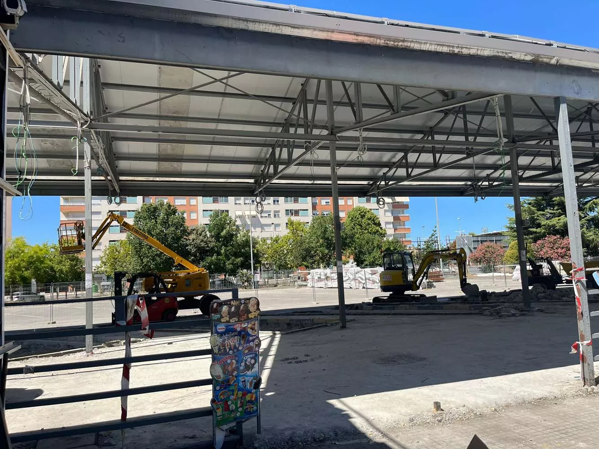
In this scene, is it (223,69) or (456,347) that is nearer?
(223,69)

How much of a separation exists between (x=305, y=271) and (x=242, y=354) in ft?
132

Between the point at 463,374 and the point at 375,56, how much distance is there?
5.37 meters

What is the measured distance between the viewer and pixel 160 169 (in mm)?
17297

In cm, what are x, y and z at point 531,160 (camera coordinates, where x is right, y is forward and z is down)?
(1095, 2033, -300)

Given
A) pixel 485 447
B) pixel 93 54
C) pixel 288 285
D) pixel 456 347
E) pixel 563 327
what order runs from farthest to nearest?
pixel 288 285
pixel 563 327
pixel 456 347
pixel 93 54
pixel 485 447

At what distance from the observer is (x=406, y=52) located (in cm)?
667

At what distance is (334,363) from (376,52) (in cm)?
573

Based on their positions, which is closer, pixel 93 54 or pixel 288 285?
pixel 93 54

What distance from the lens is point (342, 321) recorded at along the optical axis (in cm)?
1368

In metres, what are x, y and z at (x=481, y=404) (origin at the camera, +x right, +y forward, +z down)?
(2.43, 5.75, 2.40)

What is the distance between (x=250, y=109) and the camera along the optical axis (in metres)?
13.4

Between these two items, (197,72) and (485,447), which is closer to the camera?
(485,447)

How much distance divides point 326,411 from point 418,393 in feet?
4.93

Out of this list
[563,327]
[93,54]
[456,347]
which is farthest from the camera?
[563,327]

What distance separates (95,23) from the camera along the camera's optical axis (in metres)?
5.16

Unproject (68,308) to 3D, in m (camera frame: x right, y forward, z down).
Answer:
(-15.30, 28.58, 5.56)

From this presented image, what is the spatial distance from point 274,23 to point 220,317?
3873 millimetres

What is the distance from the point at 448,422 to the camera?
17.1ft

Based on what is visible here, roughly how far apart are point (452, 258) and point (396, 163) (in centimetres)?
616

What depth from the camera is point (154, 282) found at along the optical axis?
1667 cm

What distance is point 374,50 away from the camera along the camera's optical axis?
652cm

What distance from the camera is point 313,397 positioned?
6340mm
